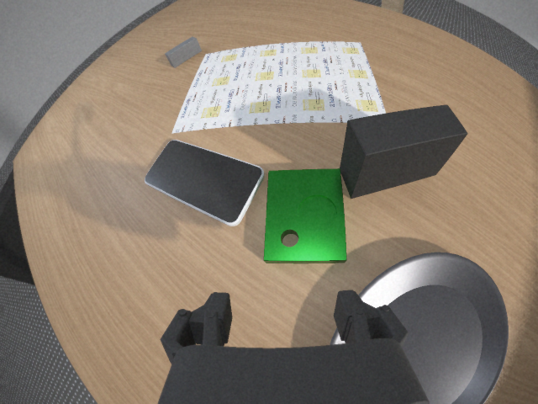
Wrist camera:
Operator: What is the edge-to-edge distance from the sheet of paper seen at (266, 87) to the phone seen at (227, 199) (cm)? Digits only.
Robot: 2
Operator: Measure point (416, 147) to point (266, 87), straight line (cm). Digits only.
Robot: 23
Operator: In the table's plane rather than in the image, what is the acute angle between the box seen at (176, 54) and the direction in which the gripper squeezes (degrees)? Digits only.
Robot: 41
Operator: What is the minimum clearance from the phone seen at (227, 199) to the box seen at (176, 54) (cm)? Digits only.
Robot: 21
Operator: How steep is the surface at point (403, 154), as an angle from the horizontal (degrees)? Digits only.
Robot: 90
